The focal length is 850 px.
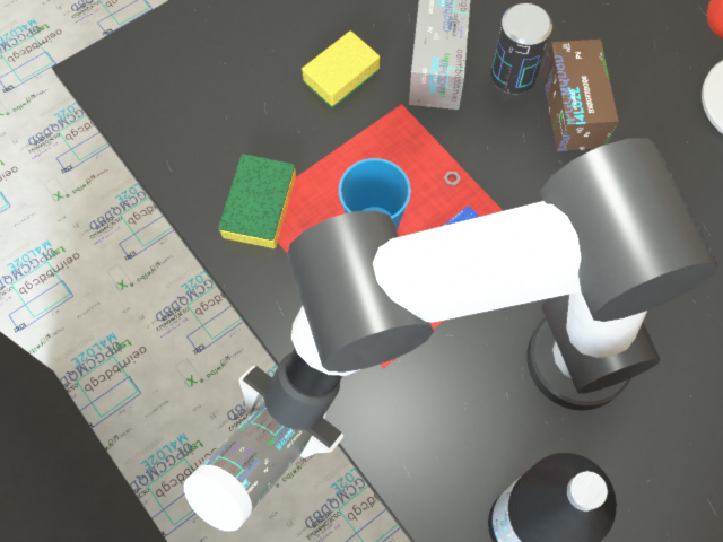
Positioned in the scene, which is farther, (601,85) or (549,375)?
(601,85)

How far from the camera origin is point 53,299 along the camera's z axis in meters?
2.049

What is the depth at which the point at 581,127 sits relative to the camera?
43.57 inches

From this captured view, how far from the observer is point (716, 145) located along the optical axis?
1.165m

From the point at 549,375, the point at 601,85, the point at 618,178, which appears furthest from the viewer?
the point at 601,85

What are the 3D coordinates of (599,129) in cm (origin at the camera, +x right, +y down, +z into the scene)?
(31.6, -18.8, 111.6)

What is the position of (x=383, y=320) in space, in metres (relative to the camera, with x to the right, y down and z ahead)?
(0.017, 0.039, 0.668)

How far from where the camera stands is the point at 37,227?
2119mm

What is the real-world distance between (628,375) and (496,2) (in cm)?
61.3

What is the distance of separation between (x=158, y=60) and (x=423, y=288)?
0.722 metres

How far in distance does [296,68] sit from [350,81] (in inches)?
3.71

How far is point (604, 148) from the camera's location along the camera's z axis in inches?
24.11

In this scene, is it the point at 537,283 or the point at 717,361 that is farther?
the point at 717,361

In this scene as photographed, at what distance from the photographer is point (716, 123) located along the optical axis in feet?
3.825

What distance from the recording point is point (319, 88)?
3.860 ft

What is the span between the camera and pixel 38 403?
157.1cm

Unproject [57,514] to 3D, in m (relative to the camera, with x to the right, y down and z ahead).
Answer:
(-0.411, 0.329, 1.172)

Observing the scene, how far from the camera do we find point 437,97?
3.831 ft

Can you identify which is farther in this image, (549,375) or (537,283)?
(549,375)

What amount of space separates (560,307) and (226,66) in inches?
23.73

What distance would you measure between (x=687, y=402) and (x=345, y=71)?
2.053 ft

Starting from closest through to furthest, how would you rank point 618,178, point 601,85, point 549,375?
point 618,178 < point 549,375 < point 601,85

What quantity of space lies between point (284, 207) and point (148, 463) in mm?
1011
